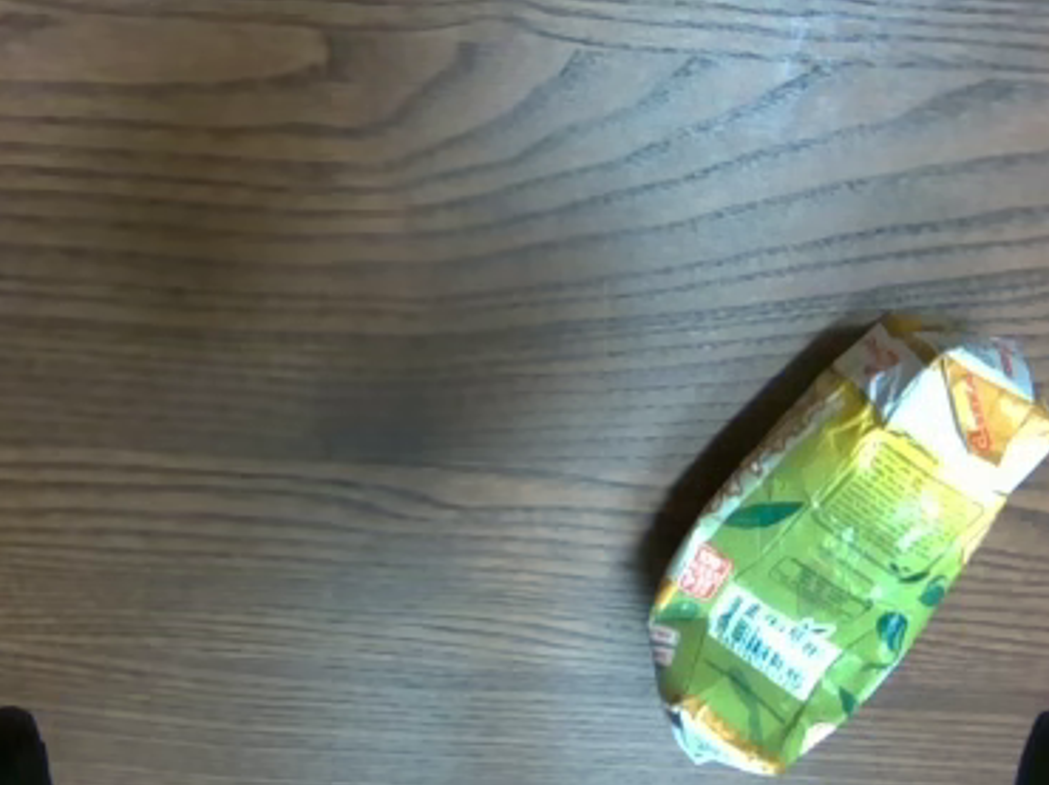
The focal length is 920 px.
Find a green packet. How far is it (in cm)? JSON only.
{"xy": [837, 534], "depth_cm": 24.5}
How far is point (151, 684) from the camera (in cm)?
31.2
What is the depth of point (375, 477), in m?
0.287
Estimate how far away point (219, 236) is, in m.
0.263
